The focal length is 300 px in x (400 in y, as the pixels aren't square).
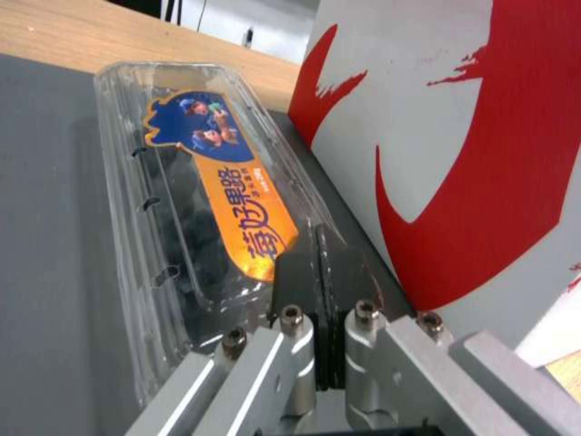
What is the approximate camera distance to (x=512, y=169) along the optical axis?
151mm

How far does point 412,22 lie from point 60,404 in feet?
0.799

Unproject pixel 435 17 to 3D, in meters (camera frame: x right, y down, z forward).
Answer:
(0.094, -0.099, 0.186)

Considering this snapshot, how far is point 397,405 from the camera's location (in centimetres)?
8.4

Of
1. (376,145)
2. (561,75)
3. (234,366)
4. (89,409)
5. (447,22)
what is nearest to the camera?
(234,366)

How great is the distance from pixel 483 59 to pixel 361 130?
10.0cm

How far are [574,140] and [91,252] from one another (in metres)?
0.227

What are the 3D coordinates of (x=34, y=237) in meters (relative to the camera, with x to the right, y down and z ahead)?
(-0.117, 0.005, 0.133)

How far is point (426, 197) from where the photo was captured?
0.196 meters

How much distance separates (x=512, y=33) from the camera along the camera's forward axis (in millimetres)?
149

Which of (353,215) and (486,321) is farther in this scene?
(353,215)

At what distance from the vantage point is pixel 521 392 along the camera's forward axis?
70 mm

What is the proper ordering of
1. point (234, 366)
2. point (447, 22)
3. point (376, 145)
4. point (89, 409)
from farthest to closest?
point (376, 145) → point (447, 22) → point (89, 409) → point (234, 366)

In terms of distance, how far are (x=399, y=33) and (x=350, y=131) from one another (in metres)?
0.070

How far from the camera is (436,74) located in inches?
7.38

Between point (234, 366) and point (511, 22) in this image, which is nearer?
point (234, 366)

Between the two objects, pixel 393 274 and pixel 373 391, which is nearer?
pixel 373 391

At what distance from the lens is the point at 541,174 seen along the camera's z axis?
0.141m

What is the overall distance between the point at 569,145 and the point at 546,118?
14 mm

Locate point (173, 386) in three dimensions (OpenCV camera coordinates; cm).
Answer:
(-3.0, 3.2, 7.7)

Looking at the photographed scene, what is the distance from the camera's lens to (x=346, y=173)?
26.7 cm

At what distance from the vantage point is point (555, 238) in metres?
0.137

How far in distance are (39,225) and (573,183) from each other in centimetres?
24.7
